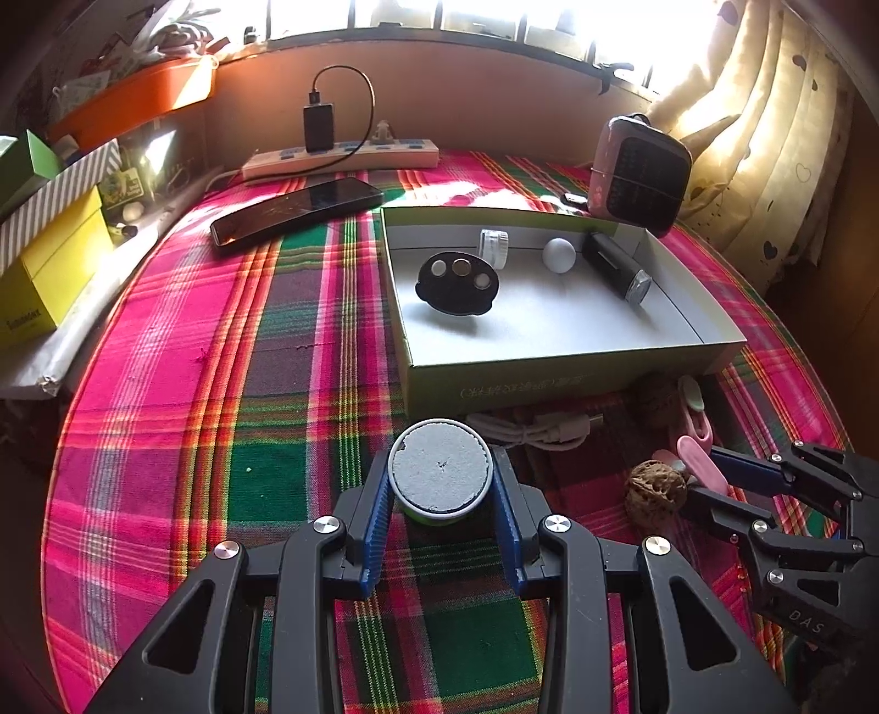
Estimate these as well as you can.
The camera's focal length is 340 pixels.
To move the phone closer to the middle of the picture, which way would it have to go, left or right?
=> right
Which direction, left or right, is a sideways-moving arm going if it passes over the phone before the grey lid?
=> right
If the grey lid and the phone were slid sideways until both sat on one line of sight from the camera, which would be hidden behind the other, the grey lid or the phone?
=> the phone
